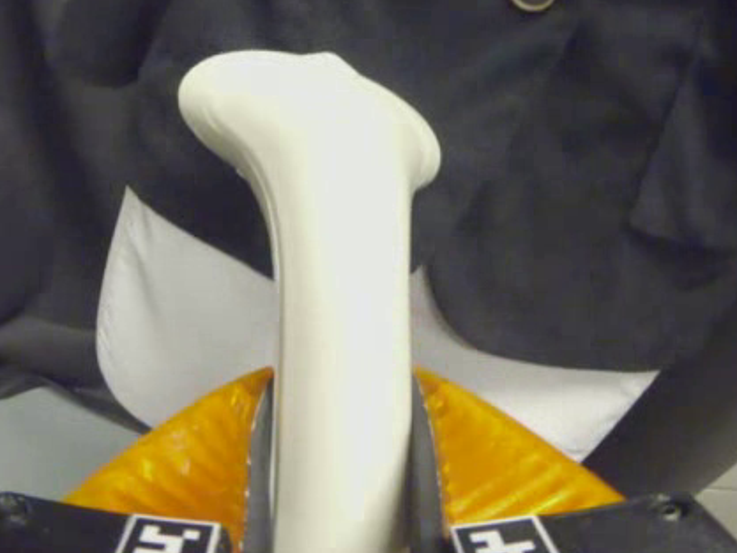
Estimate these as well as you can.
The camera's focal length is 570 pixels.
(1) Is it the case that point (197, 249) lies farther from the camera than the garment steamer at (336, 333)?
Solution: Yes.
(2) If I'm looking through this camera, how far away is point (292, 27)? Answer in inches. No need to be exact.
Solution: 10 inches.
(3) Point (686, 324) vs point (122, 20), which is nearer the lens?
Solution: Point (122, 20).
(4) What distance is point (506, 393) from the camera at? Answer in inches. No need to be exact.
Solution: 13 inches.
(5) Can you tell how far point (676, 112) is from the camera? Answer in inches. No need to be exact.
Solution: 10 inches.
(6) From the camera, how far is point (623, 265)? Answer in inches. No need to be exact.
Solution: 11 inches.
